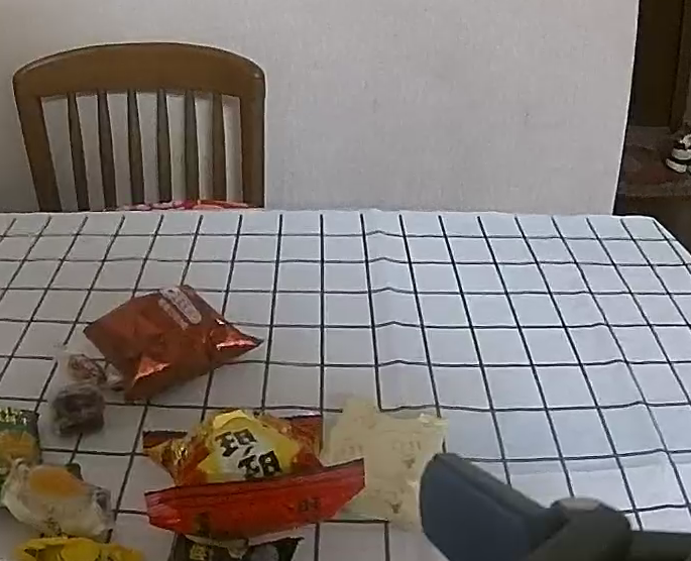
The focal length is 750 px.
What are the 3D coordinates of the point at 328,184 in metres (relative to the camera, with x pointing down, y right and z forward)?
(-0.178, -0.030, 1.387)

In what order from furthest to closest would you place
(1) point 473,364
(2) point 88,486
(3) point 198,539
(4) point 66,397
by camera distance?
(1) point 473,364 → (4) point 66,397 → (2) point 88,486 → (3) point 198,539

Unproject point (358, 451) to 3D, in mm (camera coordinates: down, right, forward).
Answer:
(97, 9, 422)

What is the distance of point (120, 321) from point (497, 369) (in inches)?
10.48

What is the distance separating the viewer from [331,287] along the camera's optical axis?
24.05 inches

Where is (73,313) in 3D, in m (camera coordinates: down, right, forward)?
(0.026, -0.214, 0.567)

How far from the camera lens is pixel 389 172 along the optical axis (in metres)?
1.386

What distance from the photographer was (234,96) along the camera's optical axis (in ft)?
3.809

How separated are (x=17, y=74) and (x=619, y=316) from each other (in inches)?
41.03

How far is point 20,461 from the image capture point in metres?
0.388

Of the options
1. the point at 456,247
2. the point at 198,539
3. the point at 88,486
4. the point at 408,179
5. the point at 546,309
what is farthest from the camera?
the point at 408,179

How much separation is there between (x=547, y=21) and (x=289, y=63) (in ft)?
1.555

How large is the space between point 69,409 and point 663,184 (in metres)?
2.657

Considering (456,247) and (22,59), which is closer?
(456,247)

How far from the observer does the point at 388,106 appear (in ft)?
4.338

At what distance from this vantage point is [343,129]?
1.336 metres

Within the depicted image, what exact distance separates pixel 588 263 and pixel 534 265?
0.054 meters

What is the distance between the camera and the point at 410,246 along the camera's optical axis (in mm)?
671

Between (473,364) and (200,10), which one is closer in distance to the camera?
(473,364)

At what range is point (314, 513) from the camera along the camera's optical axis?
1.204 feet

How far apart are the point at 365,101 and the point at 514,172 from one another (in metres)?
0.323

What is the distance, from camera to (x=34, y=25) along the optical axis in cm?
118.0

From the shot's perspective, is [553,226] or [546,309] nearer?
[546,309]
